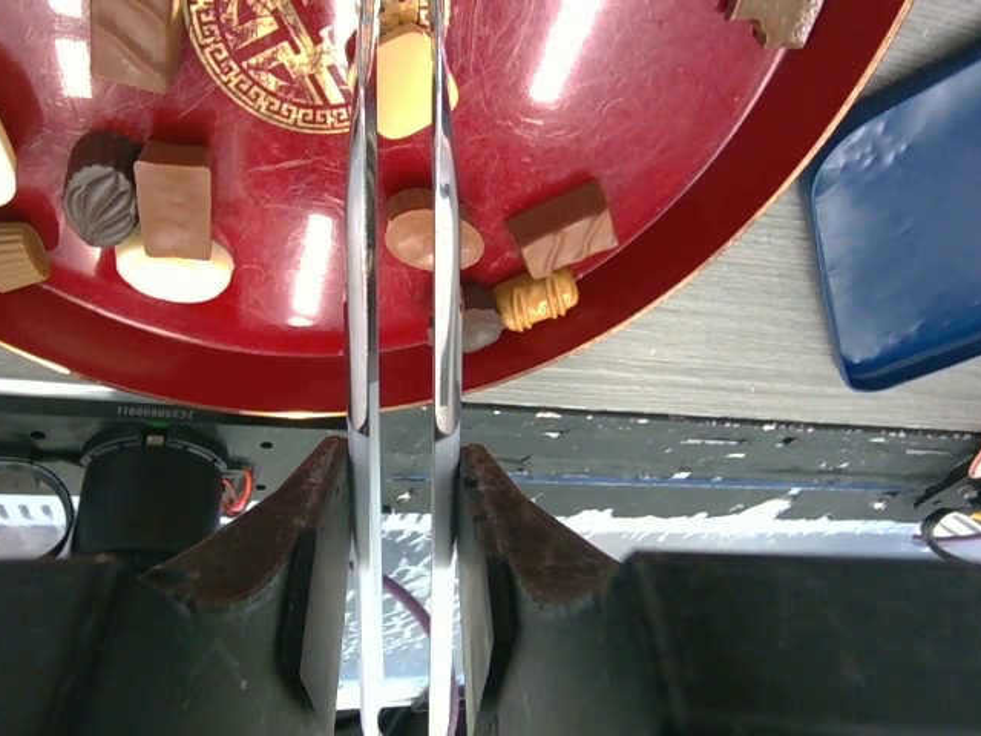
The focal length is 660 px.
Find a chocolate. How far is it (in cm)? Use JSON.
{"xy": [101, 215], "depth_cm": 20.1}
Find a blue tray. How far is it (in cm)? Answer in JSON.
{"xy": [932, 183], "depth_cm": 24.7}
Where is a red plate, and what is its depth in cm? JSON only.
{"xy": [629, 92], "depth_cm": 20.6}
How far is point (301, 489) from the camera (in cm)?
10.9
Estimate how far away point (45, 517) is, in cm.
36.1
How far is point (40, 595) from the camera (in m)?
0.033
